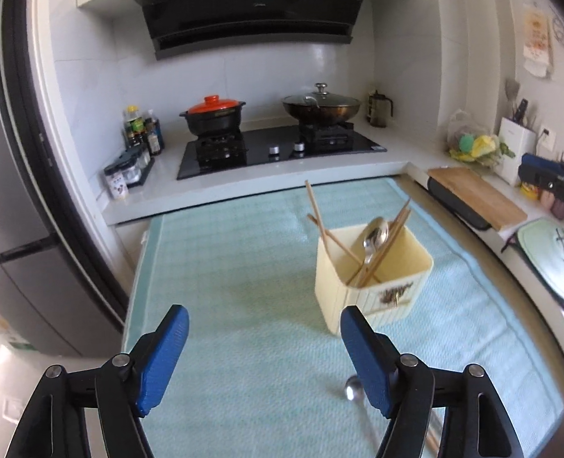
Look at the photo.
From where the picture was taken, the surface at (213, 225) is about 636 millimetres away.
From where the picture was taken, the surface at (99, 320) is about 797 millimetres away.
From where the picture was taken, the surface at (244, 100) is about 1083 millimetres away.
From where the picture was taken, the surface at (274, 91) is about 1089 millimetres away.
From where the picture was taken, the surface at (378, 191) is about 731 millimetres away.
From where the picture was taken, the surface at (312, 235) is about 590 millimetres away.
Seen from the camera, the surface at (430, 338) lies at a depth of 353 millimetres.
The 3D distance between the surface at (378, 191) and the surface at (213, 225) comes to 490 millimetres.
